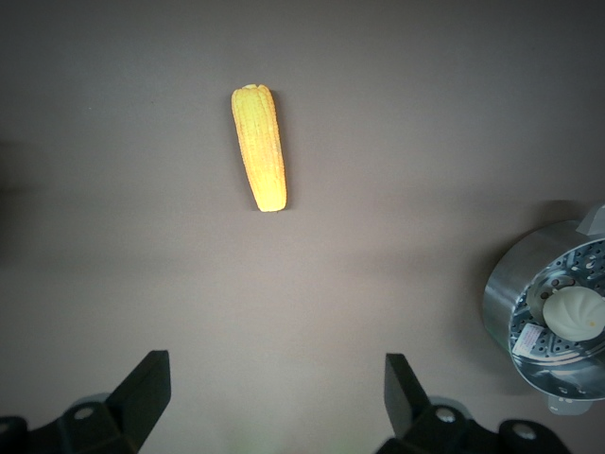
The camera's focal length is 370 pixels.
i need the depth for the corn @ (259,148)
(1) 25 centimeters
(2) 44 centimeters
2
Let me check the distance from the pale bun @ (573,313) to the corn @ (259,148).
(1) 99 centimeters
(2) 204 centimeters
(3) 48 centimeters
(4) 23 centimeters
3
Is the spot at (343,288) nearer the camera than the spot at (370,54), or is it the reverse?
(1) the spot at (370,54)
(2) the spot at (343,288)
1
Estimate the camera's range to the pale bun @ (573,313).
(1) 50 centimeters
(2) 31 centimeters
1
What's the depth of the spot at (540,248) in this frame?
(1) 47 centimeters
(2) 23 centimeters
1
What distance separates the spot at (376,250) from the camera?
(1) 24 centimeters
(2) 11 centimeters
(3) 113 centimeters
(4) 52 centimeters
4
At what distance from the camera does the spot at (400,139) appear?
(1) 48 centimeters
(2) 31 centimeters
1
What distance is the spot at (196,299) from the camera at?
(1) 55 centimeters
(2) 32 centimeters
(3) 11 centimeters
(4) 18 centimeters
1
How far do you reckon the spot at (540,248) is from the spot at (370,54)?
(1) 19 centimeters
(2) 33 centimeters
2
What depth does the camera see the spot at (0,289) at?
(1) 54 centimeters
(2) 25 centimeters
1
